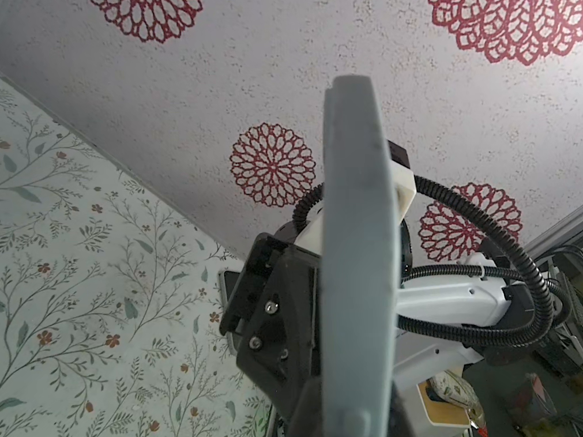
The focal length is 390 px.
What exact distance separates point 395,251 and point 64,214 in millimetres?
676

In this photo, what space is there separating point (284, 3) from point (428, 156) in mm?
363

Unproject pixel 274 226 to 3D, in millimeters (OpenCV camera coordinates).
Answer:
(-31, 13, 855)

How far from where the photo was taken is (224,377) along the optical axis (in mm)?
646

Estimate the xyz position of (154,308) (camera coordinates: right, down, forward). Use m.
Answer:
(-0.200, 0.123, 0.641)

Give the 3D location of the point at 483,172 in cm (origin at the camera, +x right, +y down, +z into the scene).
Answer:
(37.3, -8.4, 70.2)

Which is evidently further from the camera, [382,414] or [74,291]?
[74,291]

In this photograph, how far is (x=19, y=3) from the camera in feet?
2.322

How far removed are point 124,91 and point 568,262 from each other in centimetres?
93.6

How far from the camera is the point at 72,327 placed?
0.557 m

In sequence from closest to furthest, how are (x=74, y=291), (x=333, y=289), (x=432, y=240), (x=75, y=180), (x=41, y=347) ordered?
1. (x=333, y=289)
2. (x=41, y=347)
3. (x=74, y=291)
4. (x=75, y=180)
5. (x=432, y=240)

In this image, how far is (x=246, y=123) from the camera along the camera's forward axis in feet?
2.444

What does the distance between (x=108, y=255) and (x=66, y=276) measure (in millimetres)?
66

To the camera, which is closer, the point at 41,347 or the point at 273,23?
the point at 41,347

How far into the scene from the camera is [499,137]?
66.0cm

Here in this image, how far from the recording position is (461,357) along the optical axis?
474 millimetres

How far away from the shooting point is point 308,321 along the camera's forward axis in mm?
201

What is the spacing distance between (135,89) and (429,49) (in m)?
0.535

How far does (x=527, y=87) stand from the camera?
23.87 inches

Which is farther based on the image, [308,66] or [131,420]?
[308,66]

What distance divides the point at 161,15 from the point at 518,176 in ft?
2.309

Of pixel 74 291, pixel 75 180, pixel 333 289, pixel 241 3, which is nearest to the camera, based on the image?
pixel 333 289

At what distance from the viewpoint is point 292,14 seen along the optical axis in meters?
0.627
